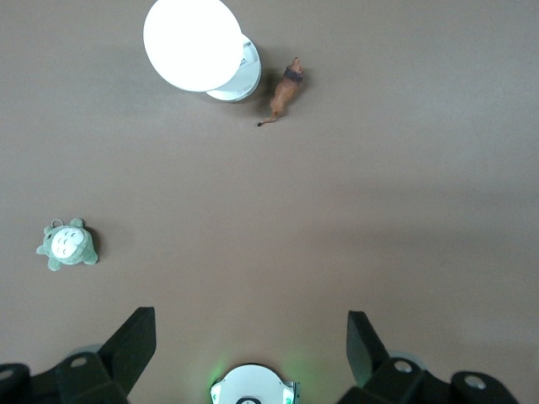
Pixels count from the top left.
Operator: Work out how far left or right the larger white disc is from the claw. Give it in centimeters.
Robot: left by 8.4
Operator: What is the vertical displacement of the larger white disc from the gripper axis in the gripper's own frame? Give it in centimeters.
Robot: up by 23.4
Operator: How far ahead of the fingertips is the larger white disc, measured along the gripper's pointing direction? Give it in centimeters. Just the number.
Robot: 24.1
